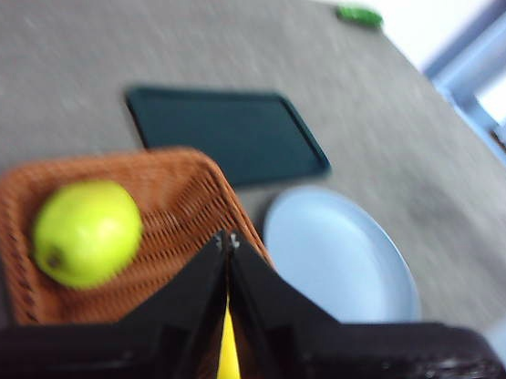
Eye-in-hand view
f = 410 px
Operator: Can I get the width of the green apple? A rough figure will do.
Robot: The green apple: about 0.07 meters.
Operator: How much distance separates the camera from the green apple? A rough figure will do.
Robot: About 0.28 meters.
